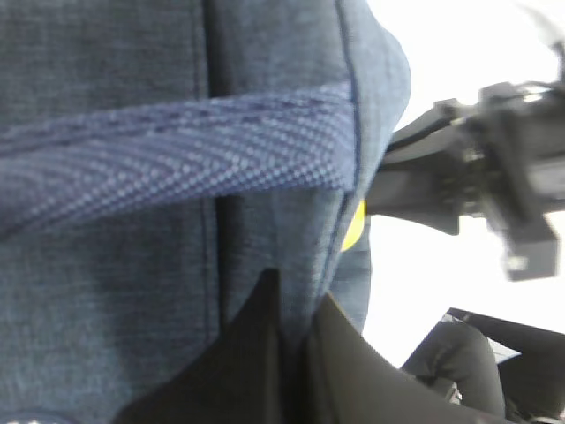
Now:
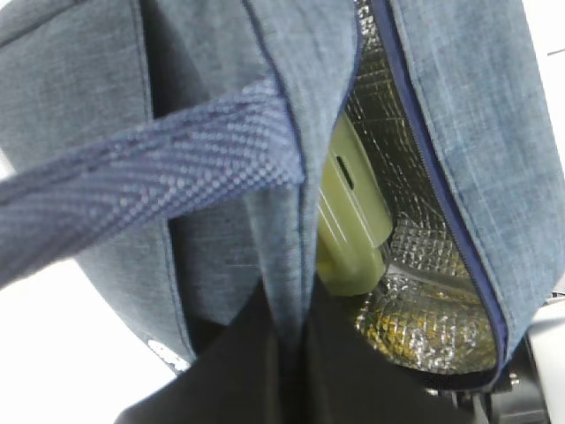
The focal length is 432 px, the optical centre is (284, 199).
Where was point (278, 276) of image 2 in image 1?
moved
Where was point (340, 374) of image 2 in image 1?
on the gripper
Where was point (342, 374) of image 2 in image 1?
on the gripper
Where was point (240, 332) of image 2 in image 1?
on the gripper
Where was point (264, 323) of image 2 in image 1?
on the gripper
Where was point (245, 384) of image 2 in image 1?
on the gripper
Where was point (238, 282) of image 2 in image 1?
moved
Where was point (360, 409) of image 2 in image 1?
on the gripper
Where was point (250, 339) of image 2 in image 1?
on the gripper
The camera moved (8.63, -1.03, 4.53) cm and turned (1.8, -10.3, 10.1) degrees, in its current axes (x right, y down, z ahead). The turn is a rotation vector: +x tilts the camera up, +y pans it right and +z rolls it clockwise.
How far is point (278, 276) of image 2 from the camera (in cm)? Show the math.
Same point in image 1: it moved, so can't triangulate
Estimated depth ≈ 8.8 cm
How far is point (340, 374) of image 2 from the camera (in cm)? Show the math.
Same point in image 1: it moves with the camera, so can't triangulate
Estimated depth ≈ 7.3 cm
